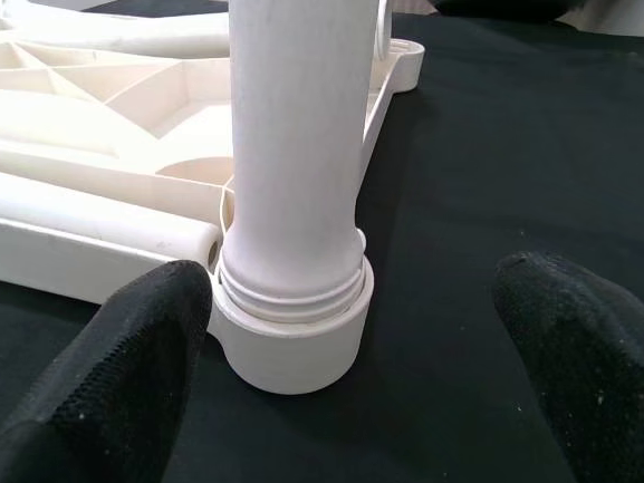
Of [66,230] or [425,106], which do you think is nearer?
[66,230]

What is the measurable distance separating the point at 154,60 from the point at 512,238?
0.277 metres

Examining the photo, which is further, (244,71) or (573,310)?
(244,71)

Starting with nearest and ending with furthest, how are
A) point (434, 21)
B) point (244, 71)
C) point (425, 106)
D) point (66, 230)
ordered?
point (244, 71) < point (66, 230) < point (425, 106) < point (434, 21)

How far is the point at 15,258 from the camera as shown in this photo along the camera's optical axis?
17.0 cm

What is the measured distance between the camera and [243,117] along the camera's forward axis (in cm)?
11.5

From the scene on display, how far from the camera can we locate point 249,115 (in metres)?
0.113

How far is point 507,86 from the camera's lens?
1.520ft

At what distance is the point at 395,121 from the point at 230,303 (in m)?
0.270

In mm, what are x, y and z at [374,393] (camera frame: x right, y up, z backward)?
(18, -53, -158)

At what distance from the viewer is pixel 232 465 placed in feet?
0.441

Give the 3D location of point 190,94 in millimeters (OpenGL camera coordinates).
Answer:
(-104, 117, -354)

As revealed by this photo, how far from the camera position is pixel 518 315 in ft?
0.295

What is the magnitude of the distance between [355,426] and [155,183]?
0.374 ft

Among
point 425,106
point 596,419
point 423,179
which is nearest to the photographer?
point 596,419

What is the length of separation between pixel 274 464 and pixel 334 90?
0.354ft

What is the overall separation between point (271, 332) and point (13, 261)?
0.365 ft

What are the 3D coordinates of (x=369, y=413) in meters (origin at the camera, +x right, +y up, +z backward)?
(0.016, -0.057, -0.152)

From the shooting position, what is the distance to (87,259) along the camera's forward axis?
6.19 inches

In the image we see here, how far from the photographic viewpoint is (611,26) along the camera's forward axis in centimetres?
75.2

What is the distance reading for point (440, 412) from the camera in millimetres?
153

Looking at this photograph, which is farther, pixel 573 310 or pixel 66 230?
pixel 66 230

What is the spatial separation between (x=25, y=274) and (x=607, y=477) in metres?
0.192
